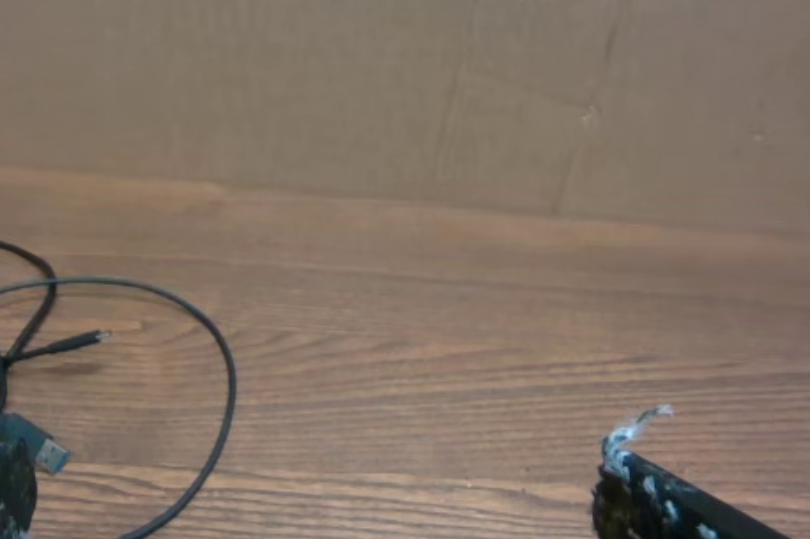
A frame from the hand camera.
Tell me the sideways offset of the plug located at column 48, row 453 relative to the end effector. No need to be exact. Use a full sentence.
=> Lining my fingers up with the plug located at column 48, row 453 takes a sideways move of 14 centimeters left.
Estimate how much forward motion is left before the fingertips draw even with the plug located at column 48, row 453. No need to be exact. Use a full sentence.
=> Along the gripper's pointing direction, the plug located at column 48, row 453 lies ahead of the fingertips by 14 centimeters.
